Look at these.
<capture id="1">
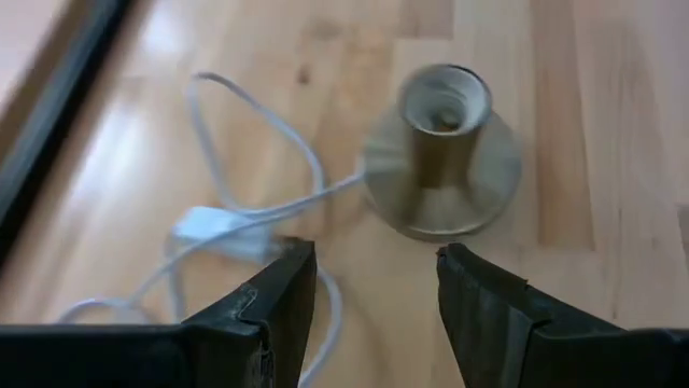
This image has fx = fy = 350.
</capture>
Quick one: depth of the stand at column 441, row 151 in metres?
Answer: around 0.166 m
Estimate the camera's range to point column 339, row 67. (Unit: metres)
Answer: around 0.278 m
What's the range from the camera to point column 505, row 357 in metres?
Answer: around 0.067 m
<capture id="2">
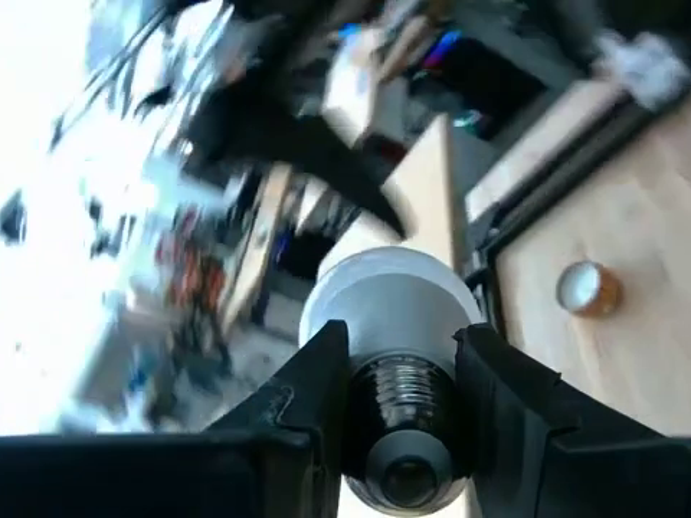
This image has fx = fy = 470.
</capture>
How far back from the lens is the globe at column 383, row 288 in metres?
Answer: around 0.128 m
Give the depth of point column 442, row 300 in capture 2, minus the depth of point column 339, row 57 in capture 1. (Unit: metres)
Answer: -0.156 m
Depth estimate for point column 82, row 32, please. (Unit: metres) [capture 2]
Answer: around 3.519 m
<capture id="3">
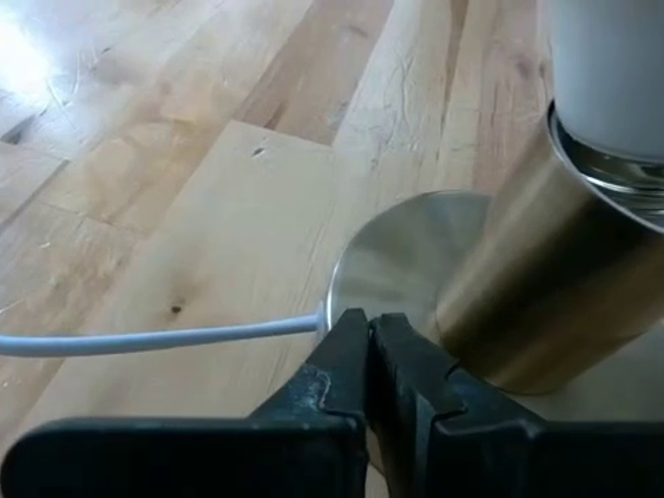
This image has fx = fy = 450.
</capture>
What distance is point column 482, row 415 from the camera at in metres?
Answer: around 0.058 m
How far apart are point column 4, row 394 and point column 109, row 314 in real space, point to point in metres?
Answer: around 0.031 m
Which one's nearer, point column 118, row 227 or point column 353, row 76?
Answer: point column 118, row 227
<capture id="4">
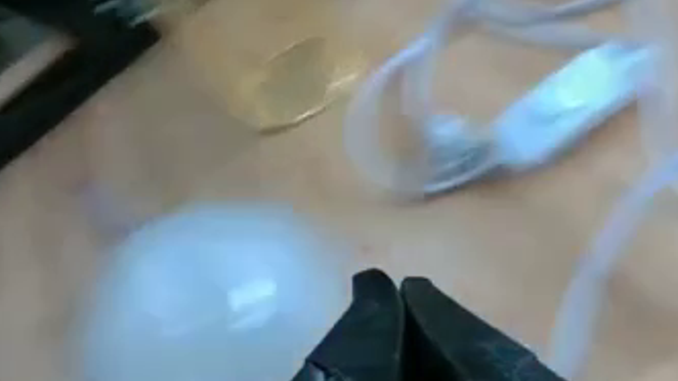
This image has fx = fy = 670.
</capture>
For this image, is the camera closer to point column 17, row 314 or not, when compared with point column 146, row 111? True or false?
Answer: true
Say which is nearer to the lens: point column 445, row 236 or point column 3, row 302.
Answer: point column 445, row 236
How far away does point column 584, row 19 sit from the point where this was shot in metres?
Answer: around 0.330 m
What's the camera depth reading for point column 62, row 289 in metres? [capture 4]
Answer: around 0.408 m
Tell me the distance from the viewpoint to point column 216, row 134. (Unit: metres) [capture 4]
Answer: around 0.428 m
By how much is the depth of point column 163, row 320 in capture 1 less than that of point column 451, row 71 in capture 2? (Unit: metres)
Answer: 1.948 m
